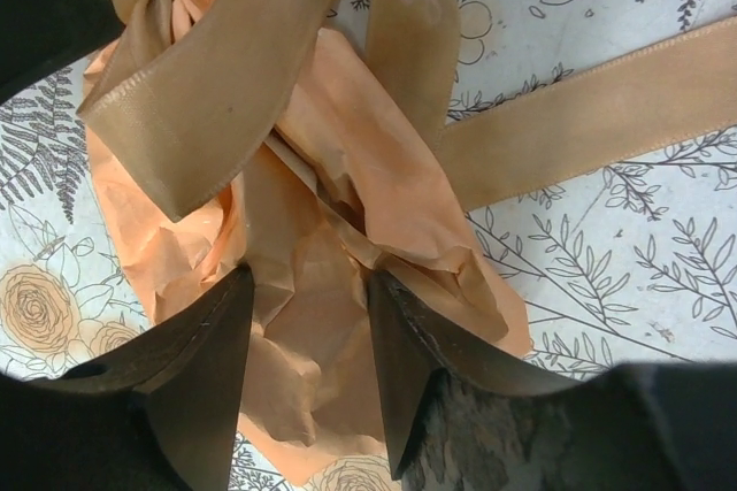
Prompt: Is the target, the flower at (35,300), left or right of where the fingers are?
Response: left

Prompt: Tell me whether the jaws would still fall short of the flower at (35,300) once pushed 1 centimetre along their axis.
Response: yes

